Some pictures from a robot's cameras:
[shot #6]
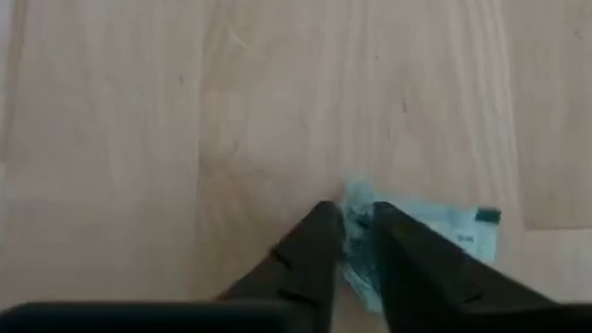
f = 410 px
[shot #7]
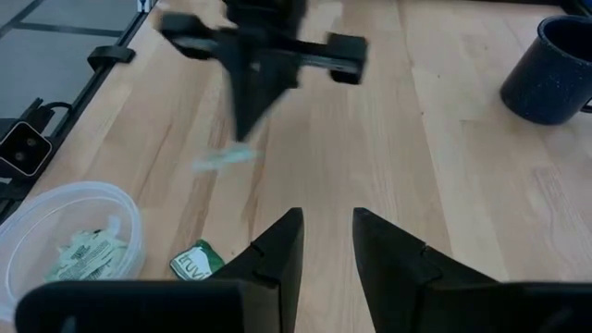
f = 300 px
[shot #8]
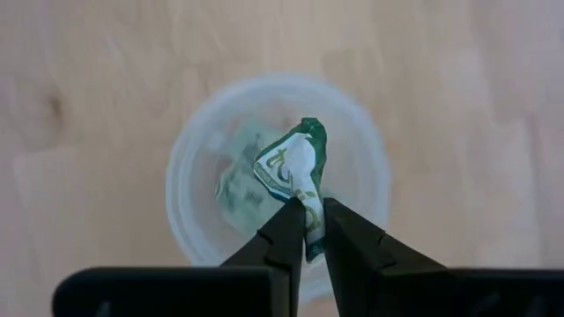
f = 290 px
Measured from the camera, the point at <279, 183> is 0.109 m away.
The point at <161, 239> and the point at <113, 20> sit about 0.129 m from each other.
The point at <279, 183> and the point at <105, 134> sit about 0.113 m from each other.
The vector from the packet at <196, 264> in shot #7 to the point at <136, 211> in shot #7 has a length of 0.066 m.
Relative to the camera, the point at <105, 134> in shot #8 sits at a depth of 0.158 m.
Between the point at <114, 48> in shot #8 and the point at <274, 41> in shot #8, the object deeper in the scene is the point at <274, 41> in shot #8.
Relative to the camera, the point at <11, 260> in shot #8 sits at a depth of 0.145 m.
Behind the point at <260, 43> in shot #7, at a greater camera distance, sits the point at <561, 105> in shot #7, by 0.107 m.
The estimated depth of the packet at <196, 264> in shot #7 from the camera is 0.254 m.
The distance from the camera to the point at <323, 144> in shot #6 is 0.108 m.
